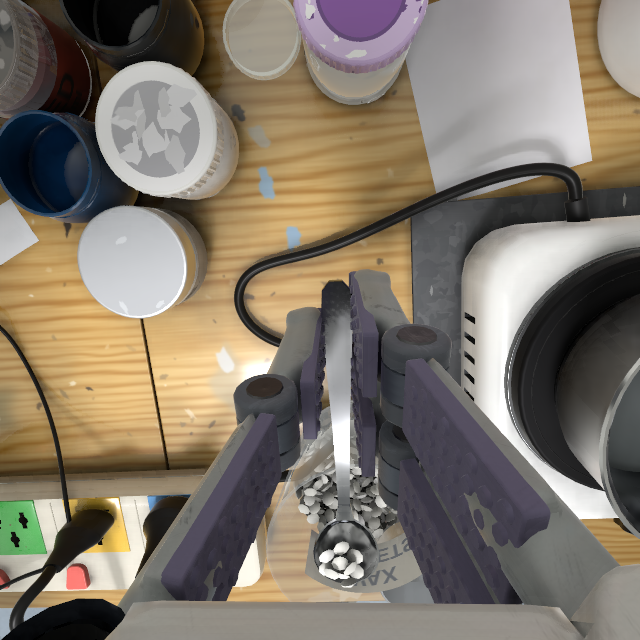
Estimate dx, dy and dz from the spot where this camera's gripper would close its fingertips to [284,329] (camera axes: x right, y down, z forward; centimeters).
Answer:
(-2.8, -0.5, 12.3)

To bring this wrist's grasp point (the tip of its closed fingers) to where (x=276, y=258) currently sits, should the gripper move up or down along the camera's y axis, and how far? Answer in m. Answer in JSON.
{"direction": "up", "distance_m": 0.046}

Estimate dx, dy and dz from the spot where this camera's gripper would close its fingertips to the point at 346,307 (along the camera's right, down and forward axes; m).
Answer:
(0.003, -0.015, 0.002)

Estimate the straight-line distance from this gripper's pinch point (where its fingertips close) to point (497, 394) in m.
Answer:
0.11

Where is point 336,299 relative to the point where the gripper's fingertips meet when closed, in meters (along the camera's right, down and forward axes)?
(0.000, -0.017, 0.000)

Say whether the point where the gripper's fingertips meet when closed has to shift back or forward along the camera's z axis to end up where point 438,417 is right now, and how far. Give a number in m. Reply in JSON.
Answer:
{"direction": "back", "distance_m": 0.061}

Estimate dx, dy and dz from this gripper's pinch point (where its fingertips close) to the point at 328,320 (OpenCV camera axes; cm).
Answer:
(-0.3, -1.0, 0.4)

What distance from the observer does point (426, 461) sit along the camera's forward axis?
0.07 meters

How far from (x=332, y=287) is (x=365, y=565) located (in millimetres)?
142

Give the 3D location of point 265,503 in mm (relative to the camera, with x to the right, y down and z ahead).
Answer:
(-11, 38, 84)

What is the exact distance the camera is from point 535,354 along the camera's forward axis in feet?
0.59

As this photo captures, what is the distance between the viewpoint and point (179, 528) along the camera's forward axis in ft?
0.20

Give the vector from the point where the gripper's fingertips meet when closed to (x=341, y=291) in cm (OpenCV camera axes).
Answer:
(0.1, -2.0, -0.1)

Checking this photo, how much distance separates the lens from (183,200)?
23.7 centimetres

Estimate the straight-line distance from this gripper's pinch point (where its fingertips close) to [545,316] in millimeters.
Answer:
105

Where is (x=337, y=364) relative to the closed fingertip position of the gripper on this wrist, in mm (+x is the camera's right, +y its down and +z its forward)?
(0, 5, 10)

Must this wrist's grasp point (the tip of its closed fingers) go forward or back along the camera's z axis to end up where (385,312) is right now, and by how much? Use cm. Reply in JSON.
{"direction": "back", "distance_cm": 2.9}

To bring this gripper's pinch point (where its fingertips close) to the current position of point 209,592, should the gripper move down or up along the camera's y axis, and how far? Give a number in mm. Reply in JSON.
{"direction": "down", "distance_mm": 31}
